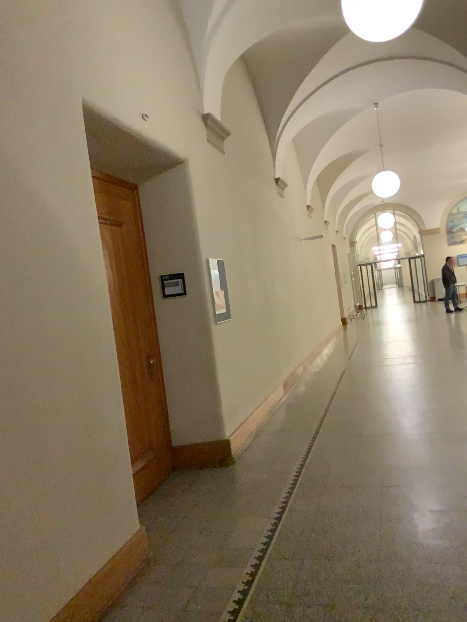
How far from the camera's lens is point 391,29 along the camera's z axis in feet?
10.2

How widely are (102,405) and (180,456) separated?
6.51 ft

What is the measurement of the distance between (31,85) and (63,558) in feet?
7.20

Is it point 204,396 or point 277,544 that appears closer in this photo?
point 277,544

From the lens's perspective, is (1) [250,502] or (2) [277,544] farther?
(1) [250,502]

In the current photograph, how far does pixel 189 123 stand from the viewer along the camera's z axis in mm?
4656

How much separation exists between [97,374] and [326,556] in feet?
5.16

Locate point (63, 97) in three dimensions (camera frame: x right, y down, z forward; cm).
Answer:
(-89, -109, 271)

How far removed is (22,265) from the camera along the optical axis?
2.25m

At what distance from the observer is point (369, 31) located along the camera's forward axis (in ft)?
10.4

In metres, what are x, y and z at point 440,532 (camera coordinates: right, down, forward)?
(1.17, 1.29, 2.92)

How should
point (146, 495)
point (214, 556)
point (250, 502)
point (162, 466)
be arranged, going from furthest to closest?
point (162, 466) > point (146, 495) > point (250, 502) > point (214, 556)

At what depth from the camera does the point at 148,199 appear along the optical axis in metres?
4.45

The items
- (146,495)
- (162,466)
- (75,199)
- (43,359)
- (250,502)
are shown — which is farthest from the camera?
(162,466)

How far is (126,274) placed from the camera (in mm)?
4191

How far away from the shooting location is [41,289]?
2.35 metres

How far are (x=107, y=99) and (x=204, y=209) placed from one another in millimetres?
1654

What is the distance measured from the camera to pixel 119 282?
13.4ft

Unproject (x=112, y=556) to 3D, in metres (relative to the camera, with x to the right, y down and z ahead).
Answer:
(-0.62, 1.30, 2.65)

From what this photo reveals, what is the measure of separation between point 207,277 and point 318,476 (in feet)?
6.24

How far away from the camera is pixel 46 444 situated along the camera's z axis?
7.45 feet

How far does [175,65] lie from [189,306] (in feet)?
6.81
